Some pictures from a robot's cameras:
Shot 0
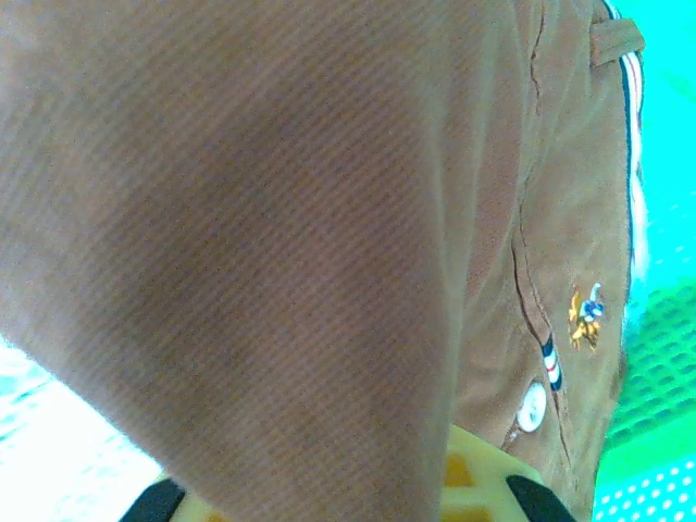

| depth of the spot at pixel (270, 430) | 5.6 centimetres |
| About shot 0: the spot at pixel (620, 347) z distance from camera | 23.1 centimetres |
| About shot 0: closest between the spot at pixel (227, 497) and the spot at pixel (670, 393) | the spot at pixel (227, 497) |
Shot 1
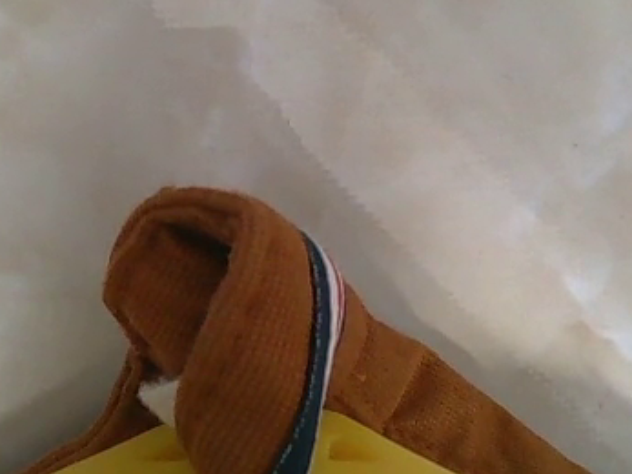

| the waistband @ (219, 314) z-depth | 7.1 centimetres |
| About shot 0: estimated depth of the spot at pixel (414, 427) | 5.8 centimetres |
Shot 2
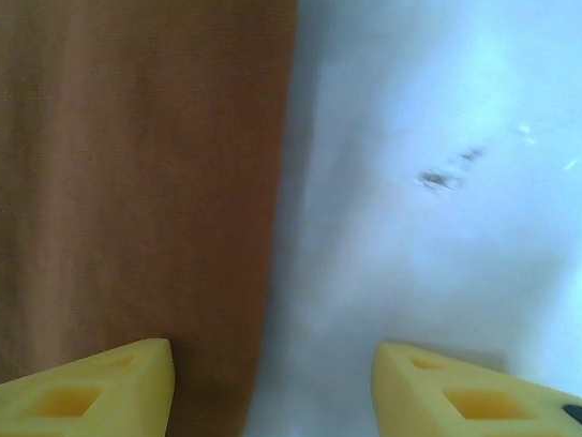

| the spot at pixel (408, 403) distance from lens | 7.3 centimetres |
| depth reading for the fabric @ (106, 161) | 9.6 centimetres |
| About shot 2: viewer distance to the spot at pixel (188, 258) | 9.5 centimetres |
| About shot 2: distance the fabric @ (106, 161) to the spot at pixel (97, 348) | 4.8 centimetres |
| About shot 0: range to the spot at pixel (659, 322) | 22.8 centimetres |
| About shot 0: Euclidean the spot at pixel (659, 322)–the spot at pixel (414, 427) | 23.3 centimetres |
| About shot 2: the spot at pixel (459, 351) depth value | 8.7 centimetres |
